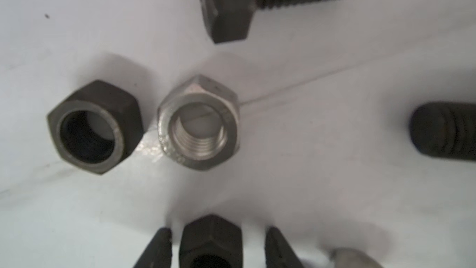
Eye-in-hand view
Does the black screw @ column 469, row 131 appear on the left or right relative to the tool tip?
right

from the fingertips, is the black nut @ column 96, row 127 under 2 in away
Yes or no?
no

